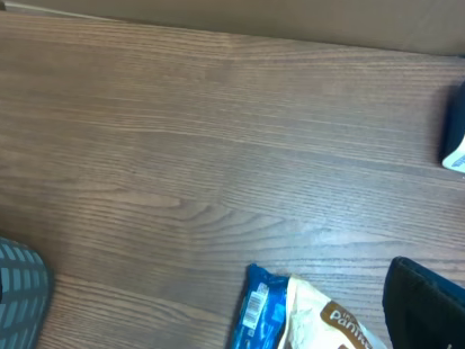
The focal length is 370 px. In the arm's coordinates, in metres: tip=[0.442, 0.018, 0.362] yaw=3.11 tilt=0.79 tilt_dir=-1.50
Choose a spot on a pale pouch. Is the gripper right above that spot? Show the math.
Pale pouch: pixel (323, 327)
Where the gripper would land: (215, 273)
Gap right in the picture ≈ 0.115 m
Gap up in the picture ≈ -0.052 m
Picture right, in the arm's axes = (cos(yaw), sin(yaw)) = (cos(3.11), sin(3.11)) = (-1.000, 0.032)
Picture up, in the arm's axes = (-sin(yaw), cos(yaw)) = (-0.032, -1.000)
Move = gap right · picture right + gap up · picture up = 0.115 · (-1.000, 0.032) + (-0.052) · (-0.032, -1.000) = (-0.113, 0.056) m
New position = tip + move = (0.442, 0.018) + (-0.113, 0.056) = (0.329, 0.074) m
Length of the move = √((-0.113)² + 0.056²) = 0.126 m
Lined up (within 0.02 m)? 0.126 ≥ 0.02, so no
